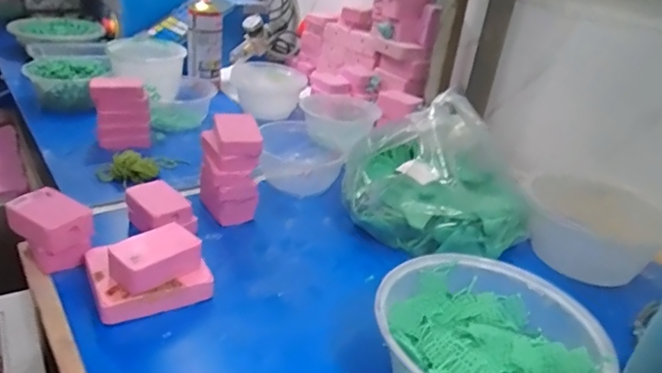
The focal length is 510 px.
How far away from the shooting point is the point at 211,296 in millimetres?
474

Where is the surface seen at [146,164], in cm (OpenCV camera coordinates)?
(-24.3, -2.9, 67.0)

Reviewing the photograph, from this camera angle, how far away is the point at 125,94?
28.07 inches

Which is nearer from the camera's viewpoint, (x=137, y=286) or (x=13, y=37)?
(x=137, y=286)

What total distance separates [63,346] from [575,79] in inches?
30.00

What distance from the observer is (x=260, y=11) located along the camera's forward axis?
112.0cm

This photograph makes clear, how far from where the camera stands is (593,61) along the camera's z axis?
773 mm

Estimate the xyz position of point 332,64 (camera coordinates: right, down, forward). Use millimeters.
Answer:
(3, -253, 1062)

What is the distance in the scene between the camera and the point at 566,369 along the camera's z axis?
14.97 inches

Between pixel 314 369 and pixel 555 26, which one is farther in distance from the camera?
pixel 555 26

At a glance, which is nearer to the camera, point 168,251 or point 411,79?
point 168,251

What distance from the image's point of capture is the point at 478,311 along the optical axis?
42.9 centimetres

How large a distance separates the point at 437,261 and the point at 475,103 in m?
0.506

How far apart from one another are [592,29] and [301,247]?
55.0 centimetres

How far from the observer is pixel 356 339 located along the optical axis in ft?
1.491

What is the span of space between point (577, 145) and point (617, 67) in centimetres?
12.6

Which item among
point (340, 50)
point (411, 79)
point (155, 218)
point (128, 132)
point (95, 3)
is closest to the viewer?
point (155, 218)

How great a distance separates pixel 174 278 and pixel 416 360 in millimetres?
224

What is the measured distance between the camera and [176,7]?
1187mm

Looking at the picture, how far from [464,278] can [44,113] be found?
28.39 inches

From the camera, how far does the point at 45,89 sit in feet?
2.675

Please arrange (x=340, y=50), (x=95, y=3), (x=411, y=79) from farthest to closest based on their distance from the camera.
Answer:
1. (x=95, y=3)
2. (x=340, y=50)
3. (x=411, y=79)

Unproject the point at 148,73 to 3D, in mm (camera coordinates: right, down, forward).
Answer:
(-317, -195, 882)
